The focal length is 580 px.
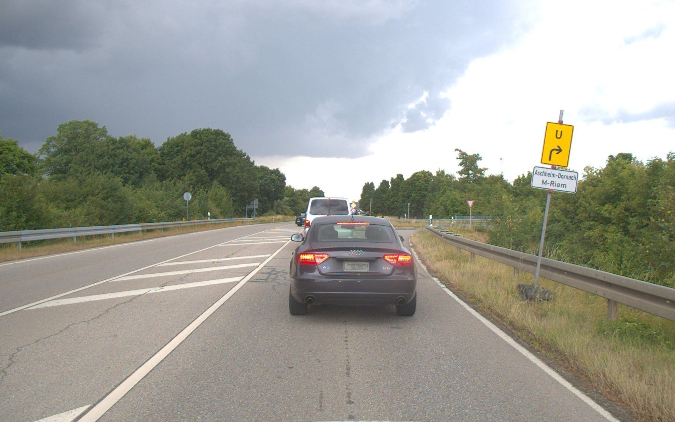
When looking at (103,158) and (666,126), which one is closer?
(666,126)

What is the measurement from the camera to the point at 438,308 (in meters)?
9.00

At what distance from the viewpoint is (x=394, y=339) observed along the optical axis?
6.96 meters

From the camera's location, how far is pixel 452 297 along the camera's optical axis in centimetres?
1027

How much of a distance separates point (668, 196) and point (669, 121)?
1888cm

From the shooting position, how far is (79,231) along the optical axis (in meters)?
22.0

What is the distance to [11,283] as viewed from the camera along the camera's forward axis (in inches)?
451

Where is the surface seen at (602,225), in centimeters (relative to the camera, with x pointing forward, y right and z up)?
(2952, 1362, -69)

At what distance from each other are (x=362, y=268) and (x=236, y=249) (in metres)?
15.3

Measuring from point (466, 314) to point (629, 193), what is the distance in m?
23.9

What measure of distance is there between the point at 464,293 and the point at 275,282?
402cm

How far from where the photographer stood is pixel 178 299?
31.6 feet

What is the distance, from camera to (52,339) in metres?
6.67

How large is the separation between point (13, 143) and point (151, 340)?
63.6 m

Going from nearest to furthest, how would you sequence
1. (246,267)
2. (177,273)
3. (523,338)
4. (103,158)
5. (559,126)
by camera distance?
(523,338)
(559,126)
(177,273)
(246,267)
(103,158)

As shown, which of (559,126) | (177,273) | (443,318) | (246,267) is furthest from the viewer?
(246,267)

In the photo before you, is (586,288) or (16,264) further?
(16,264)

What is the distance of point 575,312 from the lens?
736 cm

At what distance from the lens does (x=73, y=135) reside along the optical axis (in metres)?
78.0

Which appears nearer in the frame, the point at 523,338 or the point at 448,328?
the point at 523,338

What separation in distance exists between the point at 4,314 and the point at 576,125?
8755 mm

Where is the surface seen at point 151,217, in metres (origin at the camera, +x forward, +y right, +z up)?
(36.01, -11.58, -0.42)

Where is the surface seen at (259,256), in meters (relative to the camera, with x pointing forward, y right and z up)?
(18.74, -2.54, -1.40)
